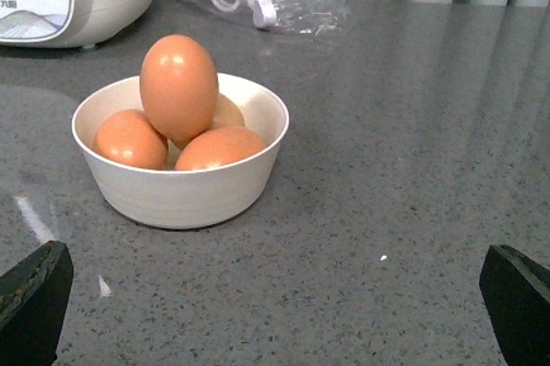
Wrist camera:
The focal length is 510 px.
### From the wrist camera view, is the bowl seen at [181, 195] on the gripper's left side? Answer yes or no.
Yes

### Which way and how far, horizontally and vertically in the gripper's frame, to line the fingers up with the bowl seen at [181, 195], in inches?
Left: 1.2 in, then down: 3.0 in

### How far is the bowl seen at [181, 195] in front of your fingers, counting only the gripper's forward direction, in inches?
4.9 in

